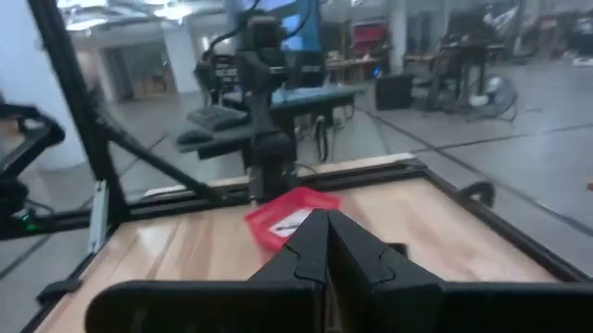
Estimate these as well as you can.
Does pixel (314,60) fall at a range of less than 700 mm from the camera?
yes
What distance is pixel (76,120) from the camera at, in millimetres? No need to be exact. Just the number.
584
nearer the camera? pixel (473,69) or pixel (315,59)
pixel (315,59)
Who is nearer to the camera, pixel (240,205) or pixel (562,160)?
pixel (240,205)
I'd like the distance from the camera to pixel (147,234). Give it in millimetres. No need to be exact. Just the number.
624
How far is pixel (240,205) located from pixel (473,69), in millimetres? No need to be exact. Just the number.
4503
